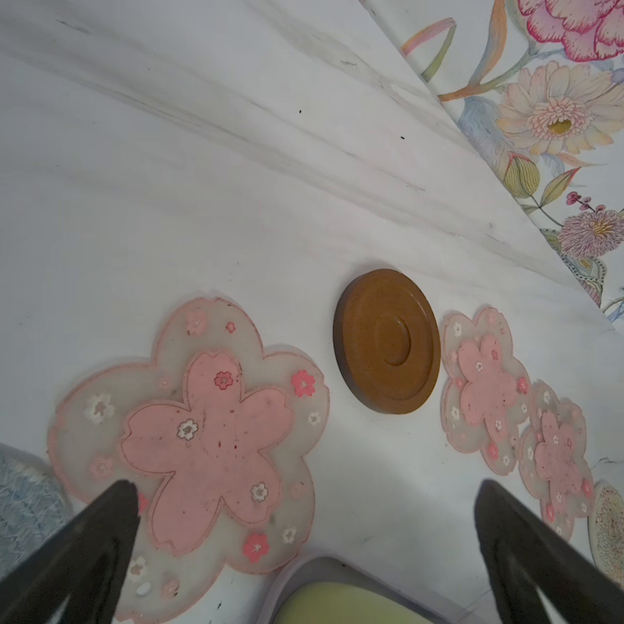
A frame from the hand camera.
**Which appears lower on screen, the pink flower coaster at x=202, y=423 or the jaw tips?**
The jaw tips

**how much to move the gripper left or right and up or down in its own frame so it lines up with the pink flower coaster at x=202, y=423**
Left 5.7 centimetres / down 5.9 centimetres

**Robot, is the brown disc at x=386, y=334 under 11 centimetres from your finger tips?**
Nope

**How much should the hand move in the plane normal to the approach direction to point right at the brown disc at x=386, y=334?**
Right 6.7 centimetres / down 5.8 centimetres

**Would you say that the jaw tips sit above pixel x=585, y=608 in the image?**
Yep

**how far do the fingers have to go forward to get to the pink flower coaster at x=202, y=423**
Roughly 8.9 centimetres

